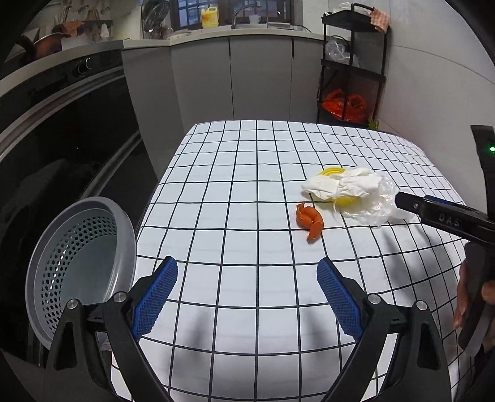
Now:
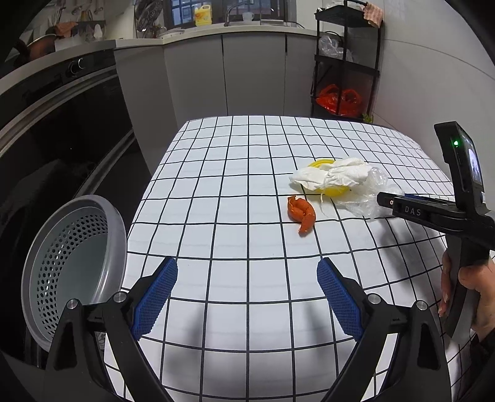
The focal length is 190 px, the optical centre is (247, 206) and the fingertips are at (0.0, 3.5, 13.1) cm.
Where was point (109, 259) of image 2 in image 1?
[119, 262]
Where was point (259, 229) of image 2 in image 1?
[268, 236]
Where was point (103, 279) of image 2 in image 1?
[112, 282]
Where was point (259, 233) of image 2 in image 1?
[268, 240]
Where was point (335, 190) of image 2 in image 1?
[346, 199]
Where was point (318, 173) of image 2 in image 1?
[329, 182]
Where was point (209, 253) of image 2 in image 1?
[219, 258]
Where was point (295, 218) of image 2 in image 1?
[304, 225]
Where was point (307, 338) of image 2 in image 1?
[313, 341]
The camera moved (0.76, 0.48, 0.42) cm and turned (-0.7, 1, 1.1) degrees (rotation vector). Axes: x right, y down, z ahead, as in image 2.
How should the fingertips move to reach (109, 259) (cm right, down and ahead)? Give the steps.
In image 1: (119, 262)
Lens distortion: too large to triangulate
Estimated depth ~ 16.2 cm
Right of the camera ~ -15.1 cm
Down from the camera ~ 5.7 cm
Offset = (right, down, depth) - fingertips = (-15.1, 5.7, 16.2) - (0.0, 3.5, 13.1) = (-15.1, 2.2, 3.1) cm
Is that point where the fingertips would close? no
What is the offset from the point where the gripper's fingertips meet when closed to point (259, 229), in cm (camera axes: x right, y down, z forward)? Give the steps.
In image 1: (268, 236)
Lens distortion: small
Corrected for the turn = (268, 236) rotated by (0.7, -1, -1.1) degrees = (265, 233)
Parallax in x = 265 - 259 = 6 px, too small to triangulate
Estimated depth ~ 21.7 cm
Right of the camera = (x - centre x) * depth / focal length = (259 - 247) * 21.7 / 190 = 1.4 cm
Down from the camera = (y - centre y) * depth / focal length = (229 - 206) * 21.7 / 190 = 2.6 cm
Offset = (right, down, depth) - fingertips = (1.4, 2.6, 21.7) - (0.0, 3.5, 13.1) = (1.4, -0.9, 8.6) cm
Is that point where the fingertips would close? no
